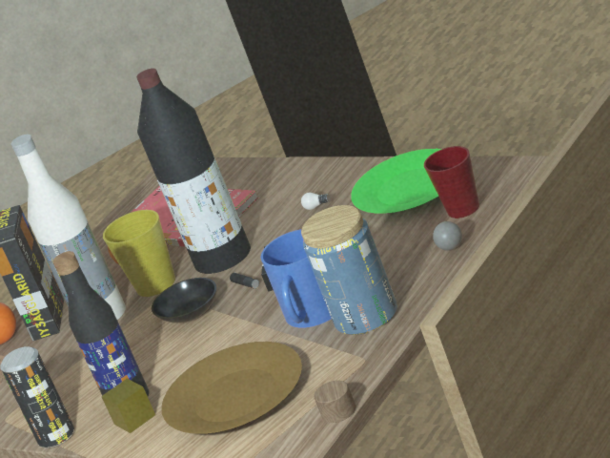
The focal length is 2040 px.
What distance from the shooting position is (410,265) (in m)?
2.795

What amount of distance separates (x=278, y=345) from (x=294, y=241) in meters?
0.161

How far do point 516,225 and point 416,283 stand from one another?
47.2 centimetres

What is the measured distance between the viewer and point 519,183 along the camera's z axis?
113.68 inches

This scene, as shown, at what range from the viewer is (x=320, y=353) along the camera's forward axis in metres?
2.679

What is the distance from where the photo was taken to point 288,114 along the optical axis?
4.767m

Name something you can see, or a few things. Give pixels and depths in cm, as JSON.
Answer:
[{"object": "cup", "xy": [141, 251], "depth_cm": 291.7}, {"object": "bottle", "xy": [63, 225], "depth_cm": 285.2}]

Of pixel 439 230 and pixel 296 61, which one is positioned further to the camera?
pixel 296 61

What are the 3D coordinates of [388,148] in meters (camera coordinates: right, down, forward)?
(0.205, -0.198, 5.032)

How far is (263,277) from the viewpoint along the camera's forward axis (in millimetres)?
2851

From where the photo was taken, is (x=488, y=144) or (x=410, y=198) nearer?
(x=410, y=198)

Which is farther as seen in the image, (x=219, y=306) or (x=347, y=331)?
(x=219, y=306)

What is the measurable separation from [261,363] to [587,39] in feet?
9.238

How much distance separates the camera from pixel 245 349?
271.9 centimetres

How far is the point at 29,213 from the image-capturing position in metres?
2.865

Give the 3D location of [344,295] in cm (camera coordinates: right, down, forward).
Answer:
(5.1, 8.6, 265.1)

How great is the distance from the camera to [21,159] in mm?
2827

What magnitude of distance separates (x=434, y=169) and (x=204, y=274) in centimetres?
37.4
